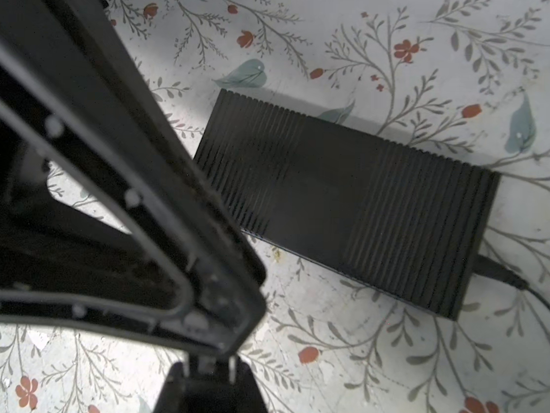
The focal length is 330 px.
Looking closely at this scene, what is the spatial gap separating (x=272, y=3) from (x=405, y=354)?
0.210m

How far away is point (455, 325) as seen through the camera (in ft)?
0.613

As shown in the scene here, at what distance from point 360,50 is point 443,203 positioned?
0.100m

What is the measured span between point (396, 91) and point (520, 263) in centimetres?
10.2

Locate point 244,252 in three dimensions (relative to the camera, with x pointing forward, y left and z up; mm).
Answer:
(68, 7, -9)

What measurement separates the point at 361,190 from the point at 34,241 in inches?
5.64

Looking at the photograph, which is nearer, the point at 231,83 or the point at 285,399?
the point at 285,399

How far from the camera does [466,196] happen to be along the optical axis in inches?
6.66

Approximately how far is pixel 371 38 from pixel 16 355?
29.3 centimetres

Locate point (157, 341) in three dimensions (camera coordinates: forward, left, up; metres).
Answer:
(0.062, 0.023, -0.024)

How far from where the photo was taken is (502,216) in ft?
0.636

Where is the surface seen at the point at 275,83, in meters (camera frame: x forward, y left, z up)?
(0.212, 0.002, 0.073)

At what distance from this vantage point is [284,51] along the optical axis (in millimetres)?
215

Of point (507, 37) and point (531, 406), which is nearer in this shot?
point (531, 406)

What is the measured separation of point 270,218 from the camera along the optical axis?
17.3 centimetres

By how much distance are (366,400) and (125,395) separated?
133 mm

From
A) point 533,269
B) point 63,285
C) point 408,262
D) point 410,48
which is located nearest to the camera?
point 63,285

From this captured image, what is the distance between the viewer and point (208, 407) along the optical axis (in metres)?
0.075

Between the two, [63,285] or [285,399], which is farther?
[285,399]

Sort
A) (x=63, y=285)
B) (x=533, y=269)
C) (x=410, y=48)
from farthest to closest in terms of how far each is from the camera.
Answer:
(x=410, y=48) → (x=533, y=269) → (x=63, y=285)

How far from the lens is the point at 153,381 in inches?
7.40

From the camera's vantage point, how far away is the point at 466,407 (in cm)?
18.1

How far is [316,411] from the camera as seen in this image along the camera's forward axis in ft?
0.600
